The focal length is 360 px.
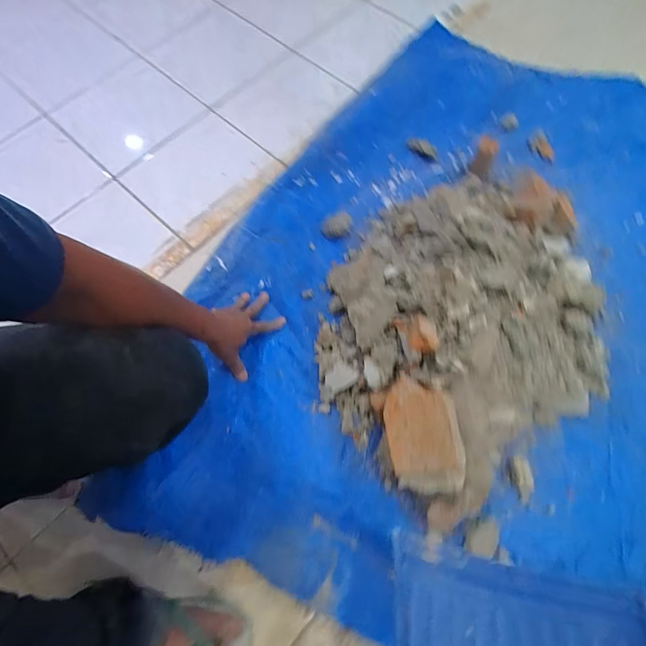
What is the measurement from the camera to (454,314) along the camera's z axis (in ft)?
1.786

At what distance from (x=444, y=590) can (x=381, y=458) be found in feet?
0.660

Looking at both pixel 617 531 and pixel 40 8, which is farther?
pixel 40 8

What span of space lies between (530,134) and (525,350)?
0.618 meters

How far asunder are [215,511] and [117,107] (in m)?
1.129

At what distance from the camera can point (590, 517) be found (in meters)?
0.565

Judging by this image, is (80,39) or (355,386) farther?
(80,39)

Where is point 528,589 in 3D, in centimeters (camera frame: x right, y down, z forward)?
(23.6, 30.7, 42.0)

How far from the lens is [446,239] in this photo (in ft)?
2.103

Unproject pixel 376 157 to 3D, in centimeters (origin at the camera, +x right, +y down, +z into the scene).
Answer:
(12.2, -38.3, 84.3)

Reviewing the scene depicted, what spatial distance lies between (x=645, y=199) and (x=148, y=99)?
1.324m

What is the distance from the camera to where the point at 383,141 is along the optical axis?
0.854 metres

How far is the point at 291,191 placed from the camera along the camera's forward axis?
78.8cm

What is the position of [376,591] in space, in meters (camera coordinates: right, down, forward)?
(0.079, 0.396, 0.535)

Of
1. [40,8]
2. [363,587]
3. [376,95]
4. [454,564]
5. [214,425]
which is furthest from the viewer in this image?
[40,8]

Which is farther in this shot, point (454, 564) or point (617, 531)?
point (617, 531)

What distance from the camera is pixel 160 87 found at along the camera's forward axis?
105.4 cm

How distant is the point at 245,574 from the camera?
563mm

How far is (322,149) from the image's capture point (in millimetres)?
798

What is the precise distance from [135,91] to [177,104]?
5.87 inches

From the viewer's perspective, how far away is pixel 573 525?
563 mm

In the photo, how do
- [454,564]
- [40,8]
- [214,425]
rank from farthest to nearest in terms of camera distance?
[40,8]
[214,425]
[454,564]

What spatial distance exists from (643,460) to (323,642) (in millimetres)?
571
